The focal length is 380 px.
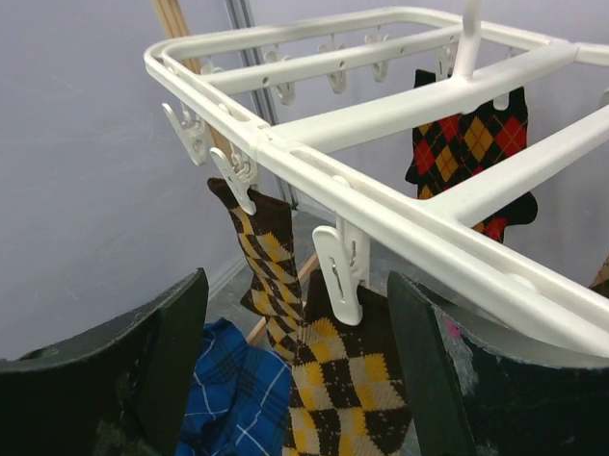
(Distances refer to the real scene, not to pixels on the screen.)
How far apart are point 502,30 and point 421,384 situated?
353mm

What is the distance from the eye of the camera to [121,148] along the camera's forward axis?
0.629m

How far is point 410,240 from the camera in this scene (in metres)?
0.131

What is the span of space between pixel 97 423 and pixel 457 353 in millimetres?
74

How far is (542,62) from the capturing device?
0.291 meters

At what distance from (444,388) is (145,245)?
2.373 feet

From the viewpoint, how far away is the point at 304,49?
0.672m

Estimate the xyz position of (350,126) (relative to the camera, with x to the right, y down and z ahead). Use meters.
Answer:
(0.025, -0.056, 0.209)

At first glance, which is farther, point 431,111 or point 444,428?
point 431,111

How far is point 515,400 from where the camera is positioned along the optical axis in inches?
2.43

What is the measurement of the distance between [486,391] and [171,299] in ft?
0.276

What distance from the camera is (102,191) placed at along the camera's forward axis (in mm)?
627

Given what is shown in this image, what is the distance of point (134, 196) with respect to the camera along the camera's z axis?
67.5 cm

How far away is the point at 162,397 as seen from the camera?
0.327ft

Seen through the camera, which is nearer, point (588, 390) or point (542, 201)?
point (588, 390)

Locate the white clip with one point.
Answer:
(342,266)

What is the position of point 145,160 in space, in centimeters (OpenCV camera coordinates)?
(-28.5, -12.1, 66.8)

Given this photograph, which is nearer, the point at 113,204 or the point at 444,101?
the point at 444,101
